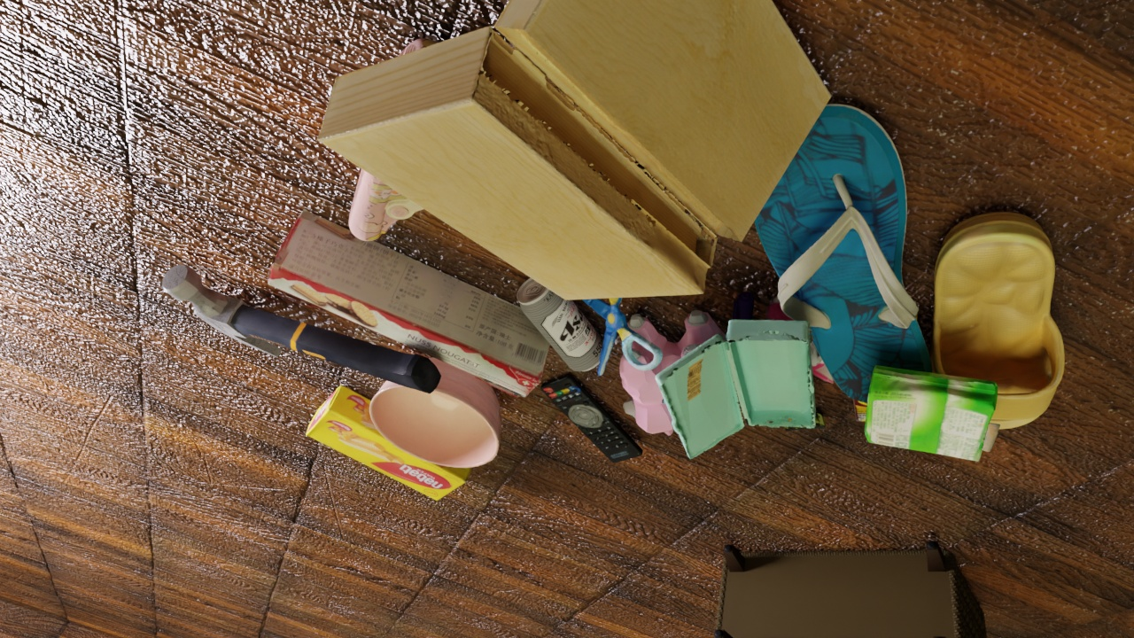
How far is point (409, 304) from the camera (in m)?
0.77
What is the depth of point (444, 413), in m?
0.88
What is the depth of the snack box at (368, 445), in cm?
104.7
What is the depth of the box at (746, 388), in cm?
73.1
